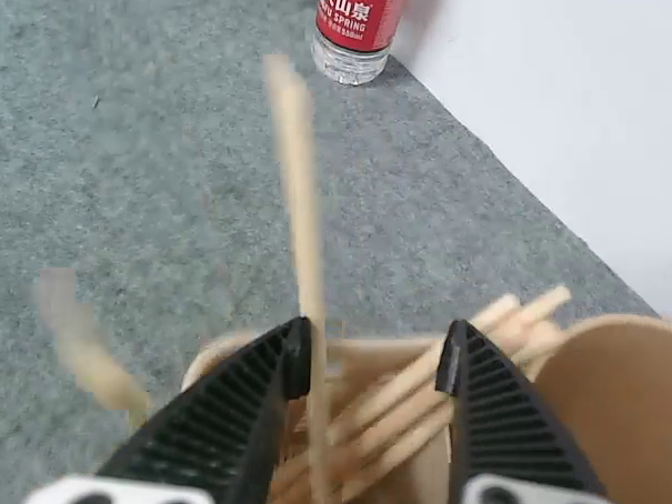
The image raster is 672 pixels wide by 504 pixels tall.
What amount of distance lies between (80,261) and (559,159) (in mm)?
339

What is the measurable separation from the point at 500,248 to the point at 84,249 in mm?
277

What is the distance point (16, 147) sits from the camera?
1.112 ft

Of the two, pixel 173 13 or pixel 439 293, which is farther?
pixel 173 13

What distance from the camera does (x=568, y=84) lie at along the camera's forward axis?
13.76 inches

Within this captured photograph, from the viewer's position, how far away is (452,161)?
0.394 meters

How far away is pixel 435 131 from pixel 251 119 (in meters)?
0.147

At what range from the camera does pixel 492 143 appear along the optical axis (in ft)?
1.357

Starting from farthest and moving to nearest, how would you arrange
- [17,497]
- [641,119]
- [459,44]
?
[459,44] > [641,119] > [17,497]

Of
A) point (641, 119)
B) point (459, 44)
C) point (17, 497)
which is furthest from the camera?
point (459, 44)

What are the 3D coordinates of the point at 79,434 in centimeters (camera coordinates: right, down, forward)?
(-13.1, 9.3, 26.1)

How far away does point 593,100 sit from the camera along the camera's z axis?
34.1 centimetres

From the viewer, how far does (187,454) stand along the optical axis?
0.277 ft

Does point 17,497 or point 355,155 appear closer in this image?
point 17,497

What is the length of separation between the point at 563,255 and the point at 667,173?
0.083 metres

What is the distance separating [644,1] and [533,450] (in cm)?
31.1

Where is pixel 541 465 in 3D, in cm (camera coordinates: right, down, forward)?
(3.4, 3.5, 8.3)

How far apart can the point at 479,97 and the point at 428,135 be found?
0.052 m

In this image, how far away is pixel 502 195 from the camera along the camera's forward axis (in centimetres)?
38.5

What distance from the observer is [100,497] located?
0.235 ft

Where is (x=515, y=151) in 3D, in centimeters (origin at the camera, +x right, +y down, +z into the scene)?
(14.3, -8.0, 40.1)

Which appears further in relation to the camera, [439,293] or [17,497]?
[439,293]

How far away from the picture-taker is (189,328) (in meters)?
0.296
